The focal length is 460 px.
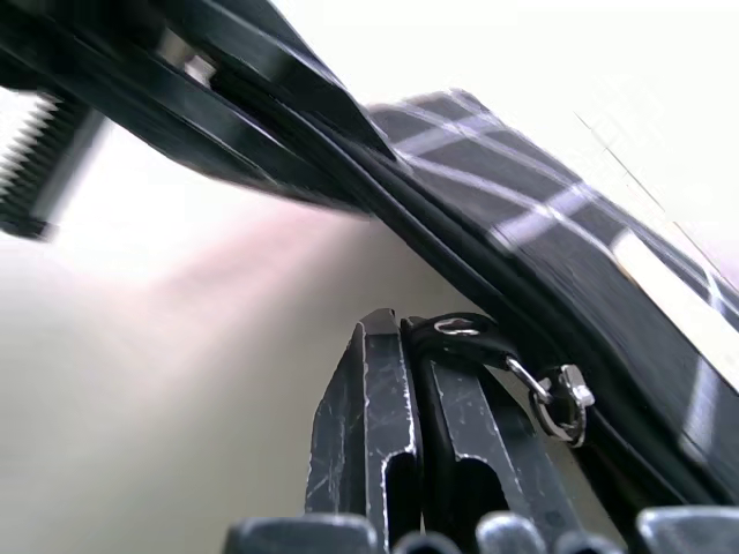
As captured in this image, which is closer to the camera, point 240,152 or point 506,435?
point 506,435

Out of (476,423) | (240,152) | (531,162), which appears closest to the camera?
(476,423)

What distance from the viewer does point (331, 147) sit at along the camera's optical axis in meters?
0.082

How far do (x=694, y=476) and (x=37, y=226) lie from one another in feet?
0.438

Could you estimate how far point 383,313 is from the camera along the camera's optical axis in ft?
0.276

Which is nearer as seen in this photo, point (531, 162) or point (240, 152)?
point (240, 152)

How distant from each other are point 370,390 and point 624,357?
38 mm

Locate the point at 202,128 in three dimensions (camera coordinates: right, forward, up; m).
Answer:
(-0.029, 0.082, 0.027)

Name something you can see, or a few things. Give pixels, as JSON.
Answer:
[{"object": "zipper cord", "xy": [461, 338]}, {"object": "small metal ring", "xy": [562, 404]}]

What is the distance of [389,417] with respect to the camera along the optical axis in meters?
0.061

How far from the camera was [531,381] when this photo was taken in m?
0.070

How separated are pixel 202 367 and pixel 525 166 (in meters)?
0.113

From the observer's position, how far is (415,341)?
0.250 feet

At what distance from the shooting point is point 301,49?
0.081 meters

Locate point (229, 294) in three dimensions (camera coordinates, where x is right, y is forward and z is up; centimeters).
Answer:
(-4.6, 15.8, -0.6)

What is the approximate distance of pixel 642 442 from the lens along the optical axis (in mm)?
66

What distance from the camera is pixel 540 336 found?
0.071 metres

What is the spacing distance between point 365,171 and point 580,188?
0.061 metres
